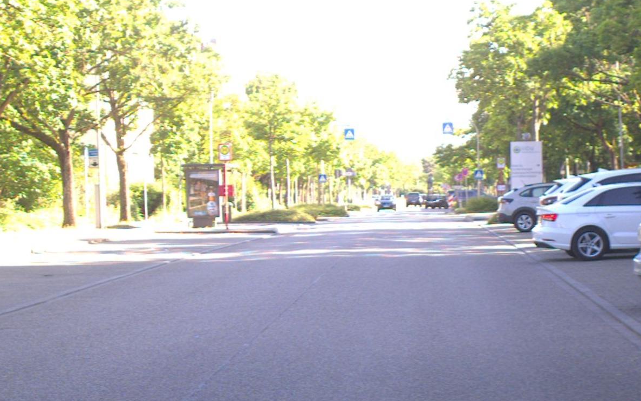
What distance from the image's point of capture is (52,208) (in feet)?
246

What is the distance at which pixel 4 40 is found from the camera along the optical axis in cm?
4213

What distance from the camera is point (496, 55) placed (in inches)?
2962

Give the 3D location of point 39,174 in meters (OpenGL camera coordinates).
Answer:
(-11.69, 1.10, -76.61)

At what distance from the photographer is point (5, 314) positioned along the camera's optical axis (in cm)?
2300

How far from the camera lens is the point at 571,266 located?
31.9 metres

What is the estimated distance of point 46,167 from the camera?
72.9 metres

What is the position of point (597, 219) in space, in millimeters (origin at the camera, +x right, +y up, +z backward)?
(5097, -350, -34206)

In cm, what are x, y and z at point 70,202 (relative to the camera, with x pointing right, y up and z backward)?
(-1051, -8, -7736)

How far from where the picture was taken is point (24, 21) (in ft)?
143

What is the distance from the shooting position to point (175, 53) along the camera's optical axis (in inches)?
2073

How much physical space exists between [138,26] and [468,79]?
31.4 meters

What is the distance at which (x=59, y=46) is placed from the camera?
145ft
